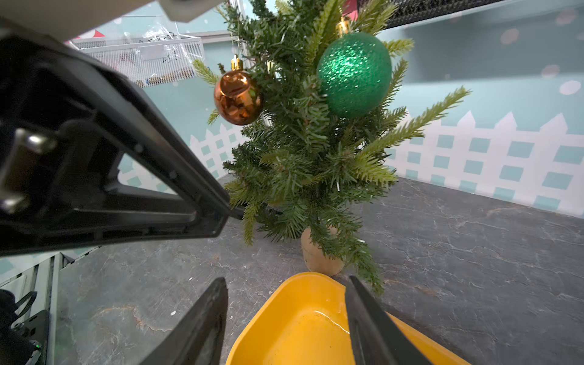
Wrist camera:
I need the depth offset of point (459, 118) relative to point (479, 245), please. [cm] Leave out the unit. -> 10.3
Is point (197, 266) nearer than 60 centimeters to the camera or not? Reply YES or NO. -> YES
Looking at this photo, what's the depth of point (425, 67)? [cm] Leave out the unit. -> 45.6
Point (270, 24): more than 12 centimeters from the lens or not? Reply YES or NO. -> YES
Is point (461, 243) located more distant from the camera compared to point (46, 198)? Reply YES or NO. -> YES
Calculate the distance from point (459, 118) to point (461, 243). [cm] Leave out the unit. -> 25.9
